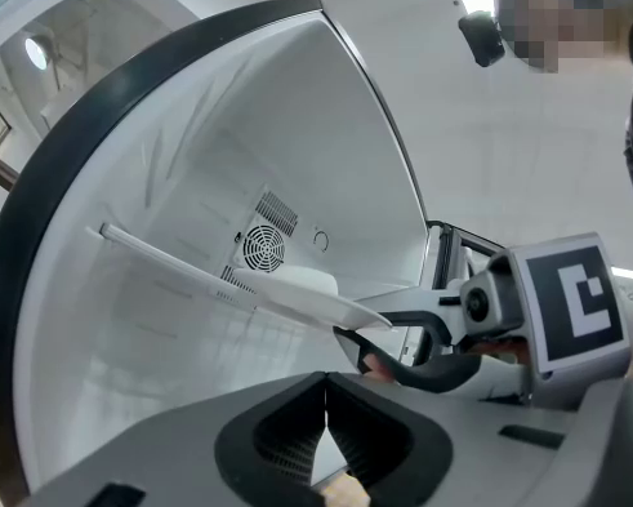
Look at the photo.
Q1. Quick one: the point at column 334, row 431 or the point at column 368, row 368, which is farther out from the camera?
A1. the point at column 368, row 368

Q2. Can you tell me which is farther away, the point at column 451, row 262 or the point at column 143, row 284?
A2. the point at column 451, row 262

Q3. So how far away from us is the point at column 232, row 382 in this picture?
A3. ~27.6 cm

Q4. For this image, determine the depth of the point at column 329, row 334.
A4. ~36.0 cm

